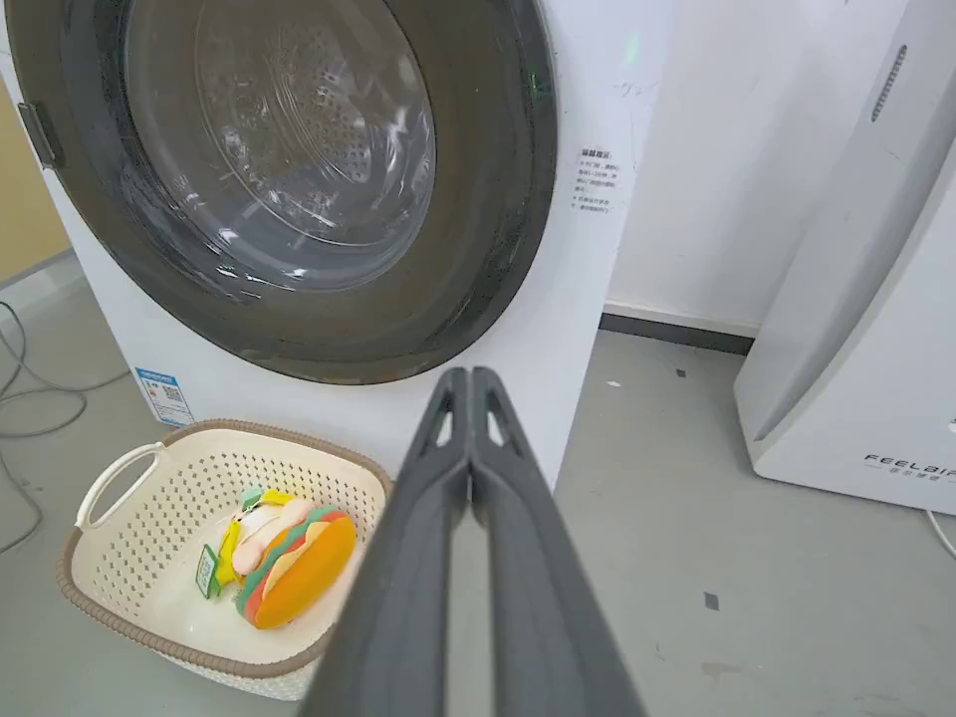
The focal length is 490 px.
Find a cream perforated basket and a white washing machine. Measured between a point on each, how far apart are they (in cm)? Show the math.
Cream perforated basket: pixel (131, 551), depth ~ 53.6 cm
White washing machine: pixel (340, 165), depth ~ 46.1 cm
Gap in the image plane ~ 47.0 cm
Depth gap = 53.6 - 46.1 = 7.5 cm
Straight-line distance = sqrt(gap in the image plane**2 + depth gap**2) = sqrt(47.0**2 + 7.5**2) = 47.6 cm
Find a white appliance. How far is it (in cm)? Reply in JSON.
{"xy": [920, 379], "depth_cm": 55.5}
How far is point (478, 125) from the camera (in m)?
0.35
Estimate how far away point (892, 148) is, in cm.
50.0
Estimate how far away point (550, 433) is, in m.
0.54
